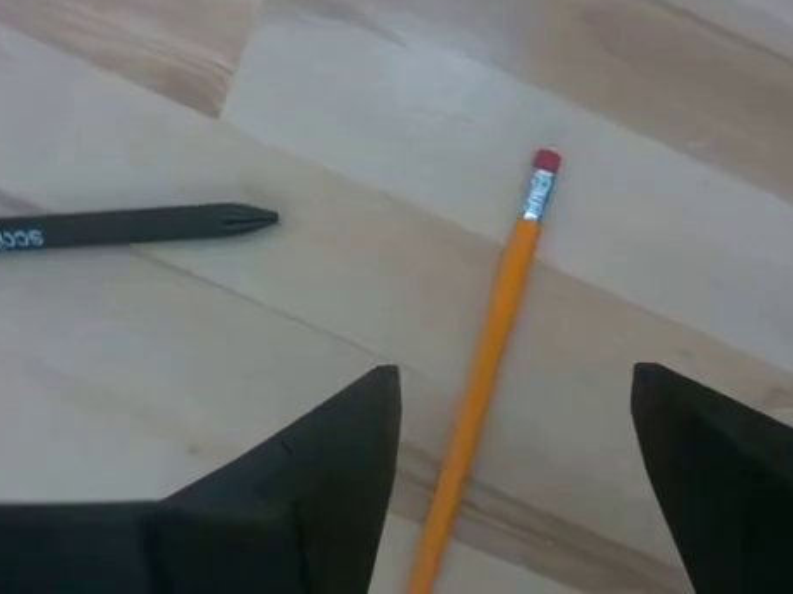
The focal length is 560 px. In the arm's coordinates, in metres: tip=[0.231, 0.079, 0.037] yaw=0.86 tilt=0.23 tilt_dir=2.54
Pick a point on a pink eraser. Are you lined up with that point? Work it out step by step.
Pink eraser: at (548, 159)
Where the gripper would land: (506, 329)
Offset right in the picture ≈ 0.011 m
Offset up in the picture ≈ 0.047 m
Picture right, in the arm's axes = (cos(yaw), sin(yaw)) = (cos(0.86), sin(0.86)) = (0.652, 0.758)
Picture up, in the arm's axes = (-sin(yaw), cos(yaw)) = (-0.758, 0.652)
Move = offset right · picture right + offset up · picture up = 0.011 · (0.652, 0.758) + 0.047 · (-0.758, 0.652) = (-0.028, 0.039) m
New position = tip + move = (0.231, 0.079) + (-0.028, 0.039) = (0.203, 0.118) m
Length of the move = √((-0.028)² + 0.039²) = 0.048 m
Lined up (within 0.02 m)? 0.048 ≥ 0.02, so no
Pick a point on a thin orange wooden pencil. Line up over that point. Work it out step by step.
Thin orange wooden pencil: at (517, 258)
Where the gripper would land: (506, 329)
Offset right in the picture ≈ 0.004 m
Offset up in the picture ≈ 0.020 m
Picture right, in the arm's axes = (cos(yaw), sin(yaw)) = (cos(0.86), sin(0.86)) = (0.652, 0.758)
Picture up, in the arm's axes = (-sin(yaw), cos(yaw)) = (-0.758, 0.652)
Move = offset right · picture right + offset up · picture up = 0.004 · (0.652, 0.758) + 0.020 · (-0.758, 0.652) = (-0.013, 0.016) m
New position = tip + move = (0.231, 0.079) + (-0.013, 0.016) = (0.218, 0.095) m
Length of the move = √((-0.013)² + 0.016²) = 0.021 m
Lined up before the move (within 0.02 m)? 0.021 ≥ 0.02, so no
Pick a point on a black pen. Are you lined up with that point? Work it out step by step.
Black pen: at (222, 220)
Where the gripper would land: (506, 329)
Offset right in the picture ≈ -0.078 m
Offset up in the picture ≈ 0.031 m
Picture right, in the arm's axes = (cos(yaw), sin(yaw)) = (cos(0.86), sin(0.86)) = (0.652, 0.758)
Picture up, in the arm's axes = (-sin(yaw), cos(yaw)) = (-0.758, 0.652)
Move = offset right · picture right + offset up · picture up = -0.078 · (0.652, 0.758) + 0.031 · (-0.758, 0.652) = (-0.074, -0.039) m
New position = tip + move = (0.231, 0.079) + (-0.074, -0.039) = (0.157, 0.040) m
Length of the move = √((-0.074)² + (-0.039)²) = 0.084 m
Lined up (within 0.02 m)? 0.084 ≥ 0.02, so no
